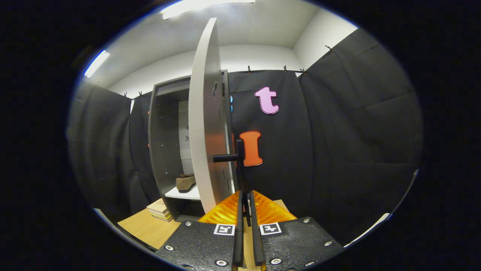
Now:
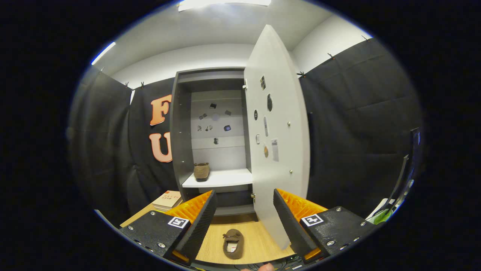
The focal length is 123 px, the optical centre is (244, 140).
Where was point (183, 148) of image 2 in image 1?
[165, 159]
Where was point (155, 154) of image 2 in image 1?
hidden
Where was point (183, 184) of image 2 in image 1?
[166, 194]
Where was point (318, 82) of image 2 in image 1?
[320, 79]
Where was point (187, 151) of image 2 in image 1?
[172, 162]
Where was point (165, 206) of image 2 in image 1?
[158, 211]
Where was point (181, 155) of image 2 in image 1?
[164, 166]
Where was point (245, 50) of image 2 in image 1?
[242, 51]
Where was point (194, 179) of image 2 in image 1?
[177, 190]
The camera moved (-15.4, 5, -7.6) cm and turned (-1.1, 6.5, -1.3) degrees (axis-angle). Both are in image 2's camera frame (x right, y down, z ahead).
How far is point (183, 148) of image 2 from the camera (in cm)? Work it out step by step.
In image 1: (165, 159)
Lens distortion: too large to triangulate
Estimated depth ≈ 58.2 cm
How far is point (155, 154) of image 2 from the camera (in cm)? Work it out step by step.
In image 1: hidden, so can't triangulate
Estimated depth ≈ 90.5 cm
